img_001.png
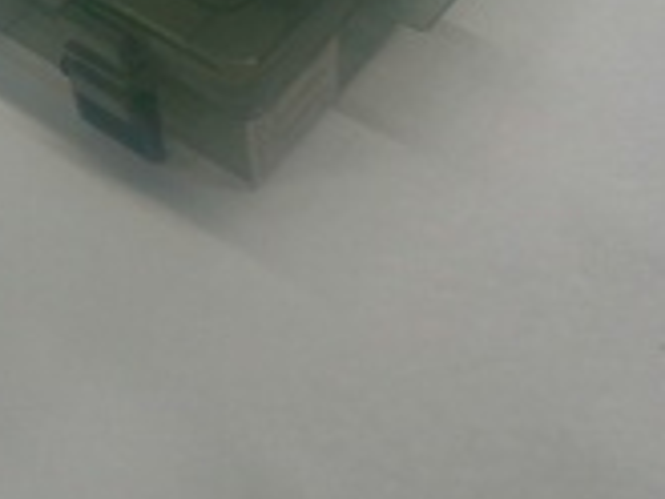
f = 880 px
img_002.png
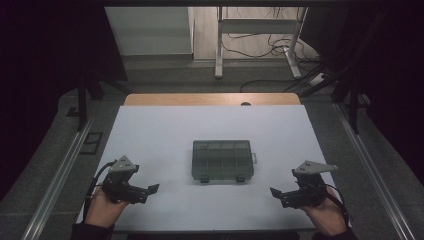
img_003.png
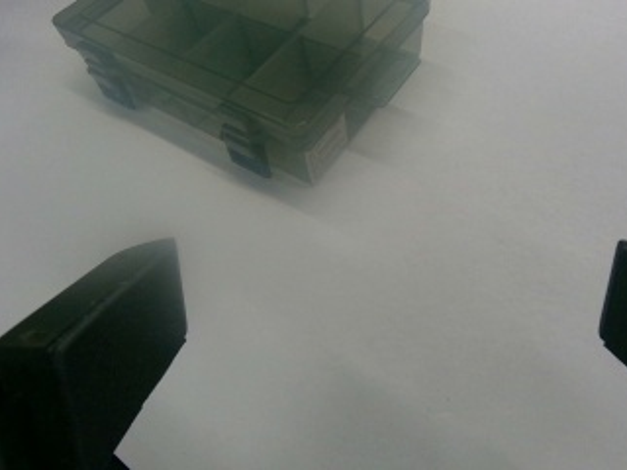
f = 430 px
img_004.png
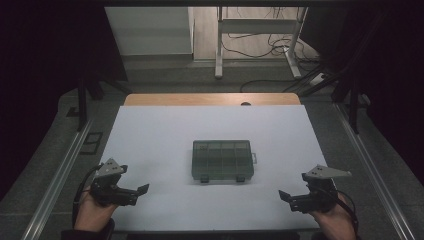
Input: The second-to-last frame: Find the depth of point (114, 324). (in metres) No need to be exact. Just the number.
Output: 0.07
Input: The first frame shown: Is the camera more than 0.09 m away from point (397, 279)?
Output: Yes
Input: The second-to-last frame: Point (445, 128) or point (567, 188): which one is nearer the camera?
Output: point (567, 188)
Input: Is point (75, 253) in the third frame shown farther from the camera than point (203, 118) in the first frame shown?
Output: Yes
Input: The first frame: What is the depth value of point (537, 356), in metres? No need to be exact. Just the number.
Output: 0.20
